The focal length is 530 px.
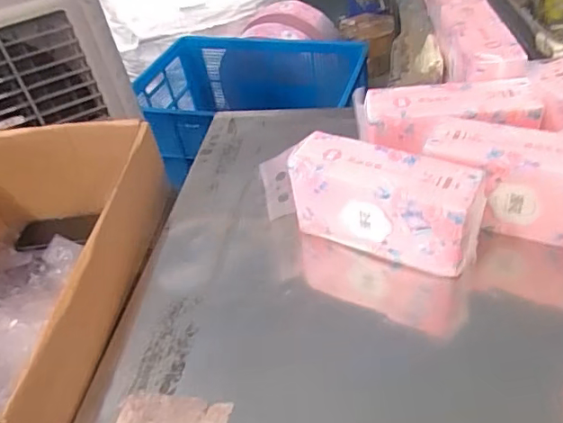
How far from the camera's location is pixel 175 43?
2033 mm

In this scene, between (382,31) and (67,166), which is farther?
(382,31)

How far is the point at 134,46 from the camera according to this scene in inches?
85.70

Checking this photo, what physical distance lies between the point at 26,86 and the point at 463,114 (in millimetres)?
854

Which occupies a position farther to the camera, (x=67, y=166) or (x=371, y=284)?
(x=67, y=166)

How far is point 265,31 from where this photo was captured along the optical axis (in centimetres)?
204.4

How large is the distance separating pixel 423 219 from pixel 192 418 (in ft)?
1.172

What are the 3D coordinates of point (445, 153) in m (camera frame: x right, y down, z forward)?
(0.222, -0.079, 0.697)

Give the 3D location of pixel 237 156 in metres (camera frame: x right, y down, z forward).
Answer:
(-0.078, -0.101, 0.968)

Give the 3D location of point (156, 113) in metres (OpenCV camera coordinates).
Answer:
(-0.396, -0.311, 1.714)

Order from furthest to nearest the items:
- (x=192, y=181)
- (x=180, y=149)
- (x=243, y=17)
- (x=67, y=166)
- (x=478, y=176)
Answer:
(x=243, y=17) > (x=180, y=149) > (x=67, y=166) > (x=192, y=181) > (x=478, y=176)

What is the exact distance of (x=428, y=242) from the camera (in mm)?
673

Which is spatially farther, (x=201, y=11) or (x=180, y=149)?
(x=201, y=11)

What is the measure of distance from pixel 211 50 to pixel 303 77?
1.225 feet

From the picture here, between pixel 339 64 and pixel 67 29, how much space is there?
0.991 meters

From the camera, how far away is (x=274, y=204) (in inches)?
32.09

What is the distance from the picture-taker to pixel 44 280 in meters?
0.923

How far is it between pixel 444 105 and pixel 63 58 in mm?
773

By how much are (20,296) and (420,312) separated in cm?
63.1

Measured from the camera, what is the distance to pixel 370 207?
68.8 centimetres

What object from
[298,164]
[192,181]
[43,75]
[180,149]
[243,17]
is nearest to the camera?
[298,164]

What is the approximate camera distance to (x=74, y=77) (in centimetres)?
113.0

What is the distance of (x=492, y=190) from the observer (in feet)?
2.242
